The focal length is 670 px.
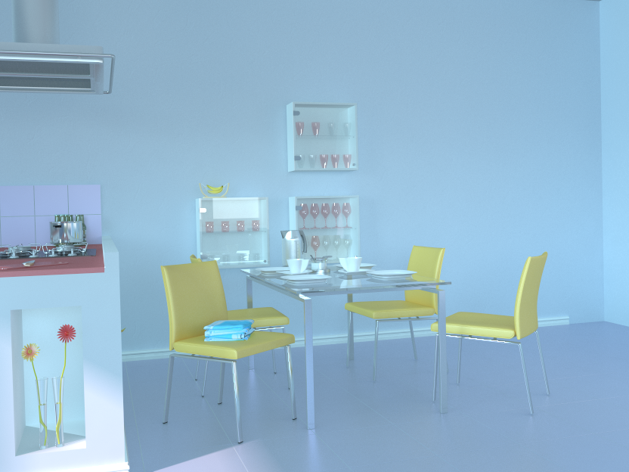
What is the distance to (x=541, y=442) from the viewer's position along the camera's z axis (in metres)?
2.67

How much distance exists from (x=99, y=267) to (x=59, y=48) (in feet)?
3.47

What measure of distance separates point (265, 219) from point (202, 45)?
1.21 m

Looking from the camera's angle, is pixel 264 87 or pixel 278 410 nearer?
pixel 278 410

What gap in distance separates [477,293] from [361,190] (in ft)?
3.89

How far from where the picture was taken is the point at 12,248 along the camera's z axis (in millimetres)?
3201

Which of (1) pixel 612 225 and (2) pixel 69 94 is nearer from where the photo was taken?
(2) pixel 69 94

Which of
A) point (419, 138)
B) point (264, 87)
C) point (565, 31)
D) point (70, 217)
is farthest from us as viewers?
point (565, 31)

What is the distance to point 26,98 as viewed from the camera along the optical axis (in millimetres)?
4013

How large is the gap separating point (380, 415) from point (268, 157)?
6.76 feet

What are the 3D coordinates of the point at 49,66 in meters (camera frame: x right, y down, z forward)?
(-1.16, -0.74, 2.88)

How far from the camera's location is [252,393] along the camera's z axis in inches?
135

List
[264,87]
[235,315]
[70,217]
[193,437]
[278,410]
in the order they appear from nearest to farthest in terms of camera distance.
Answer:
[193,437]
[278,410]
[235,315]
[70,217]
[264,87]

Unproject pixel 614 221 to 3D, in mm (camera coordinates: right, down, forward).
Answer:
(2293, -114, 5212)

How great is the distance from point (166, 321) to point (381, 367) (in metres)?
1.41

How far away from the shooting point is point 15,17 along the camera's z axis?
3005mm

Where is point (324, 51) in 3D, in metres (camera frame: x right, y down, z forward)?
(0.07, -1.27, 4.59)

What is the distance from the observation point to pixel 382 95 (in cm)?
473

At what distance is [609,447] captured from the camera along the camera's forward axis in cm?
260

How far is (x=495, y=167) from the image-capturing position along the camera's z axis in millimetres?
5028

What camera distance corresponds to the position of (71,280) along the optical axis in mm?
2268

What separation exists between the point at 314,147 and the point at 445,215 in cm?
116

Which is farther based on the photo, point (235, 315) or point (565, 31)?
point (565, 31)
